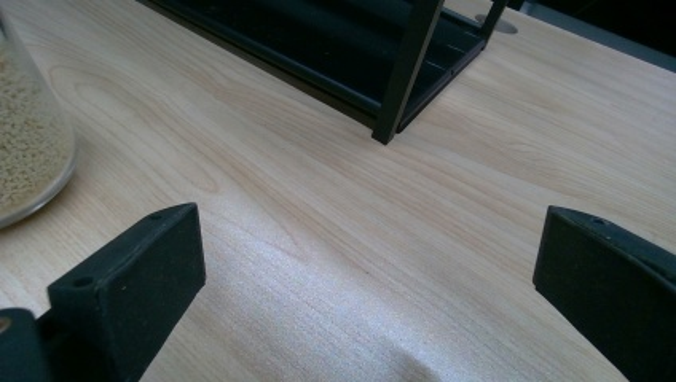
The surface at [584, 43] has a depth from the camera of 38cm.
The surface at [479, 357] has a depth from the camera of 12cm.
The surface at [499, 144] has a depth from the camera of 21cm.
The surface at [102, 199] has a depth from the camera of 13cm.
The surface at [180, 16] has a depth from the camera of 24cm.
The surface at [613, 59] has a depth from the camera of 36cm.
